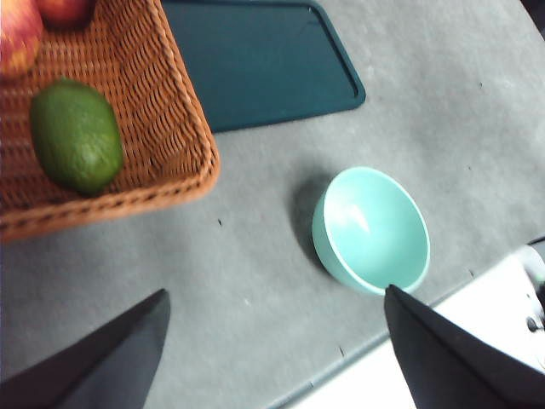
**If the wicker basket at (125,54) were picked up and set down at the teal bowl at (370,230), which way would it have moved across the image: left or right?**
Right.

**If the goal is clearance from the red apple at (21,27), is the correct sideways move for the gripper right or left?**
Right.

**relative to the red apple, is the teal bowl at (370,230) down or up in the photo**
Down.

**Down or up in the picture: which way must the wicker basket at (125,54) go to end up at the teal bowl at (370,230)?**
Down.

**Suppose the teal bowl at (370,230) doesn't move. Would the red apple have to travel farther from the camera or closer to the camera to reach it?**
Farther.

